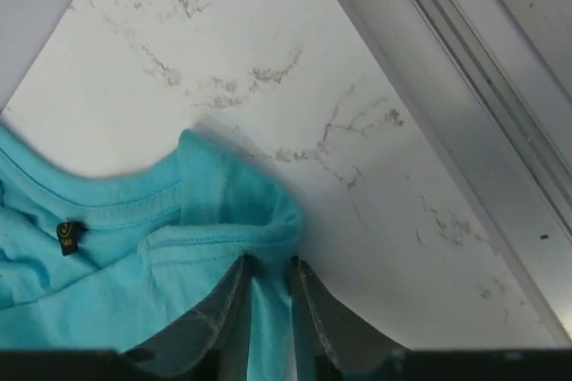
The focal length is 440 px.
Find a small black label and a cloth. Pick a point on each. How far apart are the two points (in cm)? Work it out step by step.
Small black label: at (68, 230), depth ≈ 20.1 cm
Cloth: at (167, 226), depth ≈ 17.0 cm
Difference across the image ≈ 5.3 cm
Depth difference = 20.1 - 17.0 = 3.1 cm
Distance = sqrt(difference across the image^2 + depth difference^2) = sqrt(5.3^2 + 3.1^2) = 6.1 cm
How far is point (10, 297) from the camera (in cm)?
23.5
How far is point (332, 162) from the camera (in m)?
0.14
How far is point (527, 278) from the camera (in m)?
0.12
